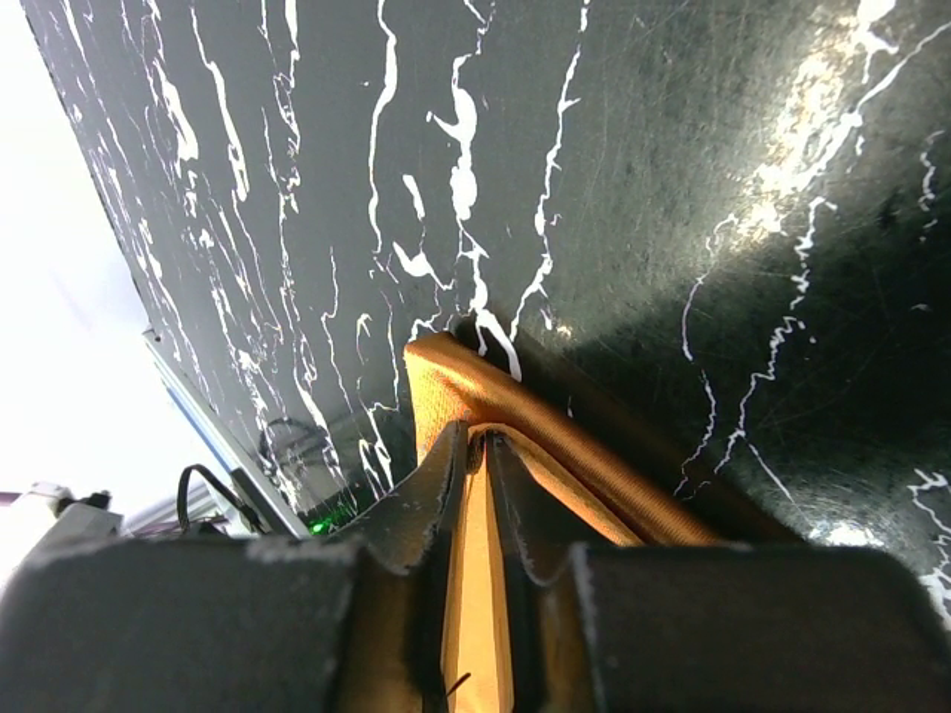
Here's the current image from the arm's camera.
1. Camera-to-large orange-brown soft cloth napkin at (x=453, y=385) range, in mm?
148 millimetres.
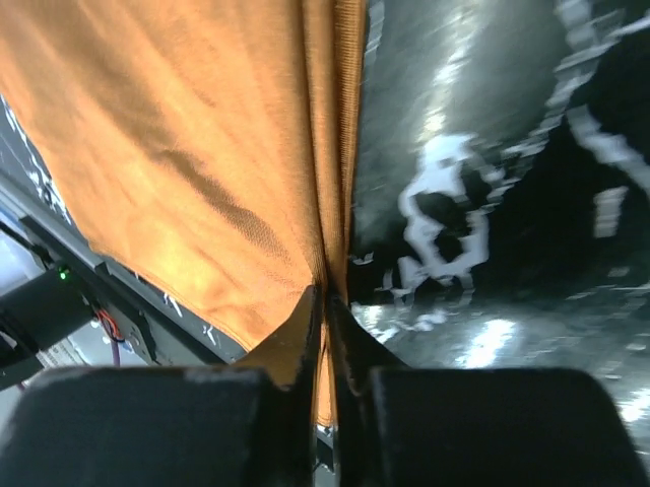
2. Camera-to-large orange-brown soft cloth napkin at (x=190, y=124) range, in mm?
145 millimetres.
